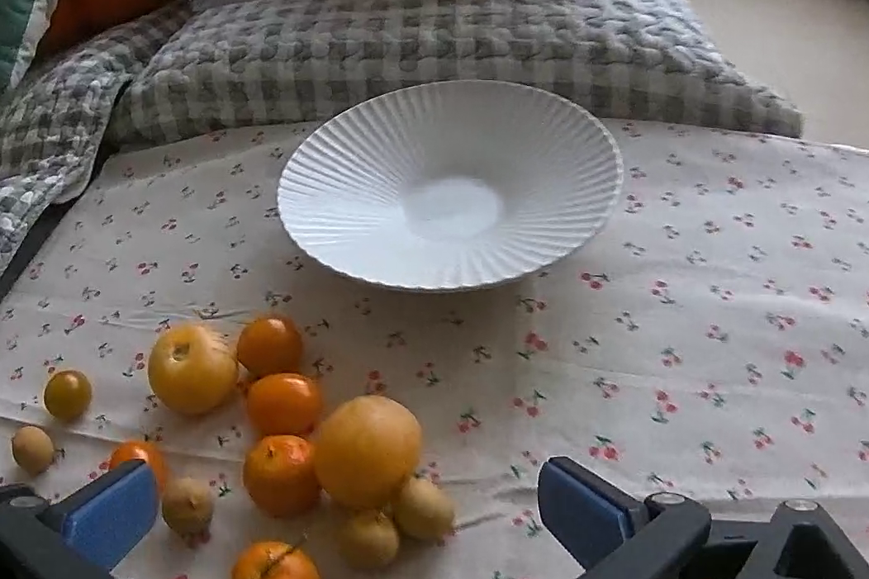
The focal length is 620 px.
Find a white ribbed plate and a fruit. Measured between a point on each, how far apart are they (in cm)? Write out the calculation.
White ribbed plate: pixel (445, 183), depth ~ 40.8 cm
Fruit: pixel (368, 444), depth ~ 25.3 cm
Difference across the image ~ 15.6 cm
Depth difference = 40.8 - 25.3 = 15.5 cm
Distance = sqrt(difference across the image**2 + depth difference**2) = sqrt(15.6**2 + 15.5**2) = 22.0 cm
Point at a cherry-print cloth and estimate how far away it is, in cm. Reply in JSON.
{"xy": [781, 317], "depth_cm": 29.1}
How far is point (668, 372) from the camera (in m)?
0.29
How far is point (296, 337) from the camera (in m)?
0.33
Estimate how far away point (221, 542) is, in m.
0.28
